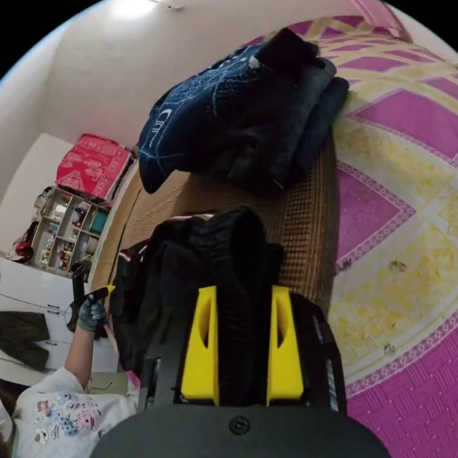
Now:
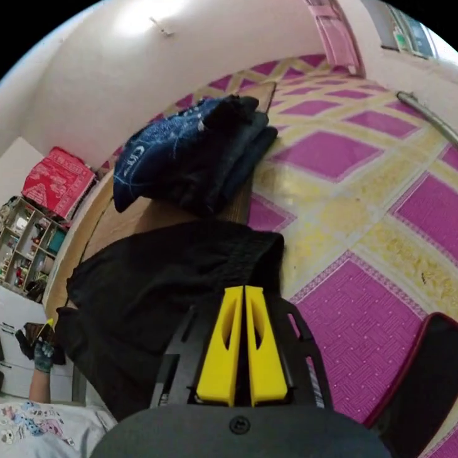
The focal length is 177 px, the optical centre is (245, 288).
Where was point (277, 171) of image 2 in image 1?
[368, 134]
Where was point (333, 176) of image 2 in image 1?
[447, 155]
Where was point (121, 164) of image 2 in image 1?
[146, 135]
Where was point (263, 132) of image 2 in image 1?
[333, 83]
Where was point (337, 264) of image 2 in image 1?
out of view
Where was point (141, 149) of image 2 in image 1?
[168, 112]
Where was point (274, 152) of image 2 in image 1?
[354, 109]
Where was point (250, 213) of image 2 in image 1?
[339, 193]
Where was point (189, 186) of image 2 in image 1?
[245, 150]
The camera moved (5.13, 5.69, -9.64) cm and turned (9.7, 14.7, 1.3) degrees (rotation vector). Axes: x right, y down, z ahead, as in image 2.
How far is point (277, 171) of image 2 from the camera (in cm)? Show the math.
In image 1: (368, 134)
Lens distortion: too large to triangulate
Depth by eye: about 32.5 cm
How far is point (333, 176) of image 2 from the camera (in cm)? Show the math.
In image 1: (447, 155)
Lens distortion: too large to triangulate
Depth by eye: about 26.7 cm
